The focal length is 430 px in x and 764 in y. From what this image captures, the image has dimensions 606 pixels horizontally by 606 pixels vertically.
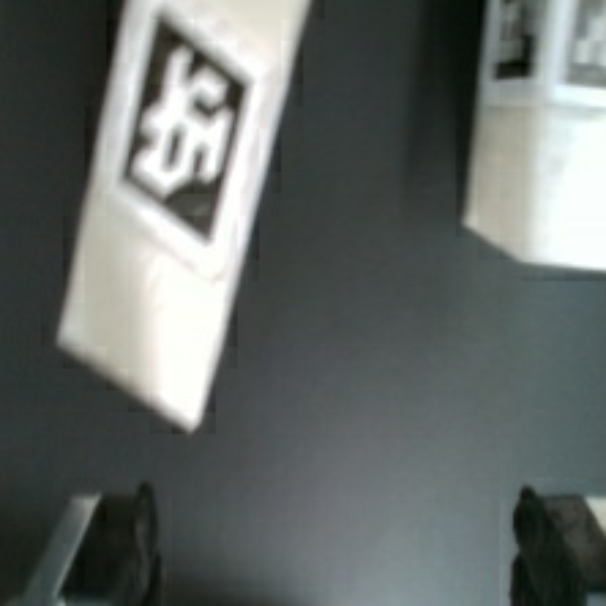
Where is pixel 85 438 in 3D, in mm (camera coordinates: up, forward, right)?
(-25, 141, -70)

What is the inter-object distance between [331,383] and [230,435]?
35 mm

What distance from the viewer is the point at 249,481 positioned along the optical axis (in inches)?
5.74

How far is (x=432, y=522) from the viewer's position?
151 mm

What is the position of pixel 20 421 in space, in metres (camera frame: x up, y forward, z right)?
(-0.021, 0.139, -0.090)

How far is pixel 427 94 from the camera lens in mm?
132

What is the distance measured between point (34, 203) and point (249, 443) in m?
0.077

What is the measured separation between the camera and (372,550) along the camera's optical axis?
15.2 cm

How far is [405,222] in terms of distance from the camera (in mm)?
137

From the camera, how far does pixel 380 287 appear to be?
5.48 inches

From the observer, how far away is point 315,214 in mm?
135

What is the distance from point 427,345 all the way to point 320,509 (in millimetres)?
48

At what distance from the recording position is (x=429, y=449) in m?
0.148

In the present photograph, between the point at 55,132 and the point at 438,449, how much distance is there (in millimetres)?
133

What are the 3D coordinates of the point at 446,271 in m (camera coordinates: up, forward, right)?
(0.006, 0.139, 0.046)

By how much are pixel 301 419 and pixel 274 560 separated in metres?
0.031

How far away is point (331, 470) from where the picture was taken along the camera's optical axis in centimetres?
14.7

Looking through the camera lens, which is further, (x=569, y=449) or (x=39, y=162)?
(x=569, y=449)
